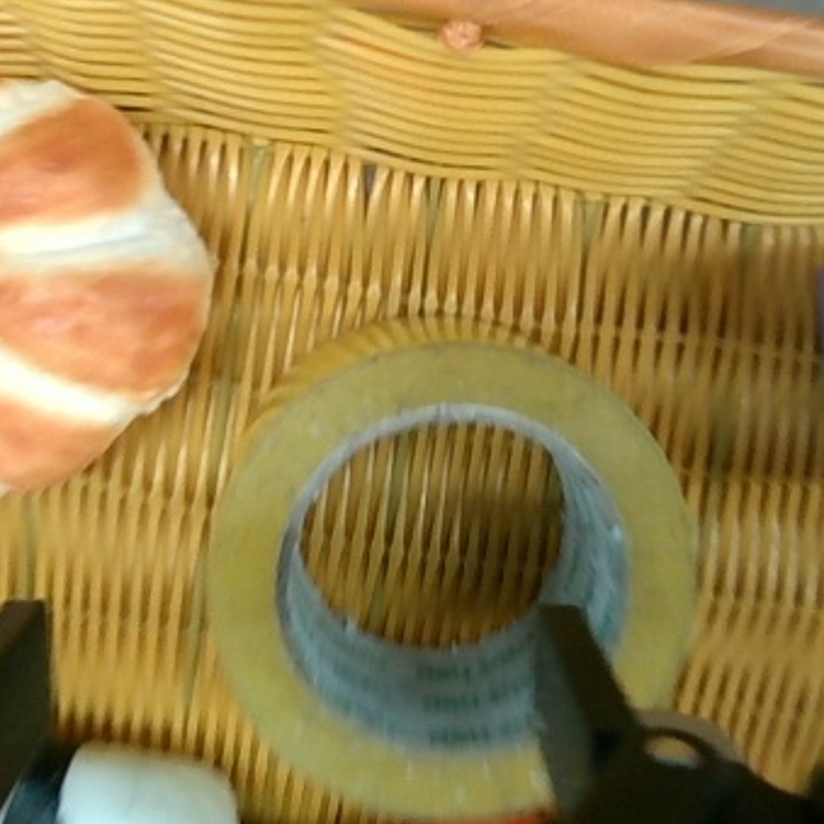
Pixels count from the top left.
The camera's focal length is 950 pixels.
What distance separates the basket seen at 611,176 from the camera? In mm, please. Digits only. 240
Is the fingertip distance to the tape seen at 421,735 shorter than 50 millimeters? Nope.
how much do we translate the arm in the plane perpendicular to the gripper's axis to target the basket seen at 611,176
In mm, please. 77 to the right, 90 up
